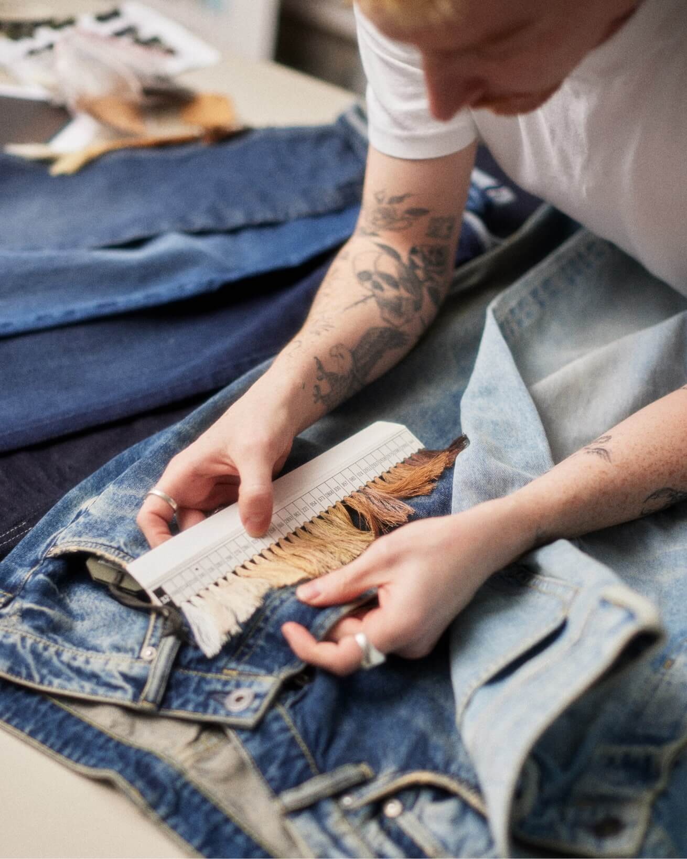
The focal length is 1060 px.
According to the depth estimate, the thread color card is 87.6cm from the camera.
